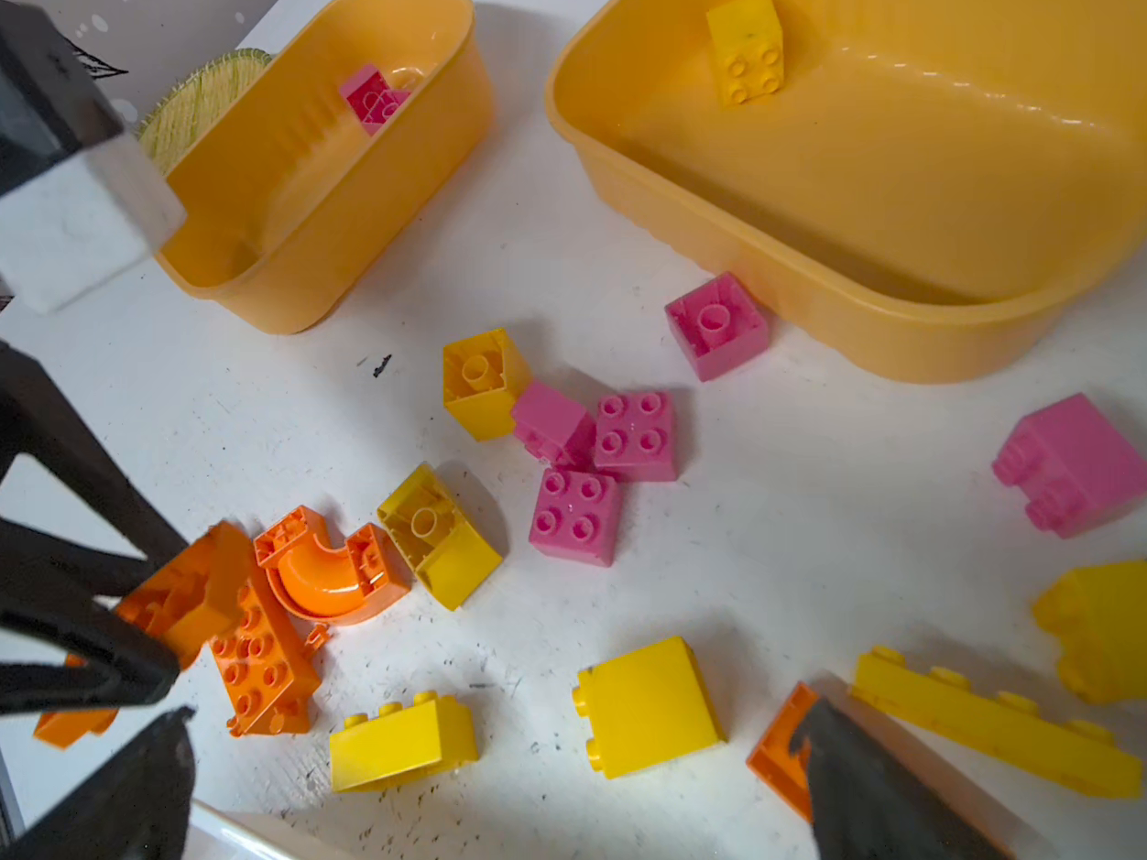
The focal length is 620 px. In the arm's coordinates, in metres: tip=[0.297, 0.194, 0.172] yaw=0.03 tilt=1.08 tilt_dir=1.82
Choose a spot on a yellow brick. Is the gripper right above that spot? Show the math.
Yellow brick: pixel (641, 702)
Spot straight below the gripper: (651, 773)
Gap right in the picture ≈ -0.001 m
Gap up in the picture ≈ 0.019 m
Picture right, in the arm's axes = (cos(yaw), sin(yaw)) = (cos(0.03), sin(0.03)) = (1.000, 0.030)
Picture up, in the arm's axes = (-sin(yaw), cos(yaw)) = (-0.030, 1.000)
Move = gap right · picture right + gap up · picture up = -0.001 · (1.000, 0.030) + 0.019 · (-0.030, 1.000) = (-0.002, 0.019) m
Target = tip + move = (0.297, 0.194) + (-0.002, 0.019) = (0.295, 0.213) m
Length of the move = √((-0.002)² + 0.019²) = 0.019 m
Lined up (within 0.02 m)? 0.019 < 0.02, so yes
